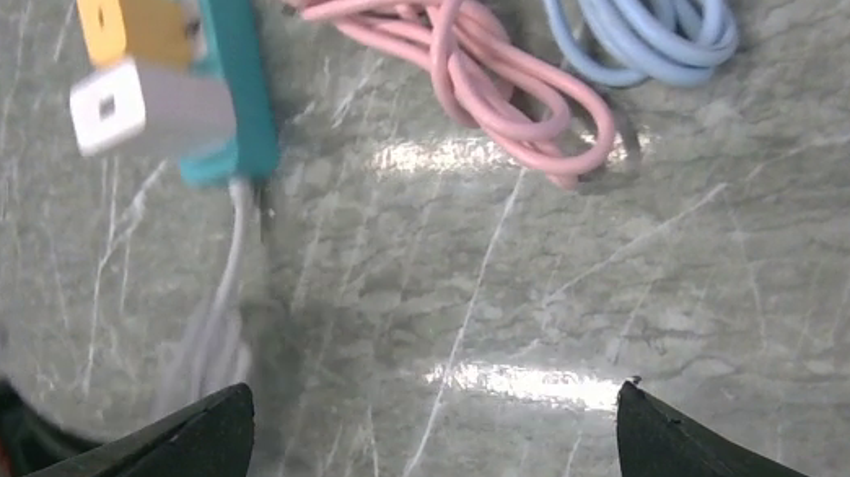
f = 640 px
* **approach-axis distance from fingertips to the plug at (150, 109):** 7.2 in
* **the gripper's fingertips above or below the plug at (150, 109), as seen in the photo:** below
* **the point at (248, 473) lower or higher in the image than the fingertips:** lower
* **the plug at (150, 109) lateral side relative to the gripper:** left
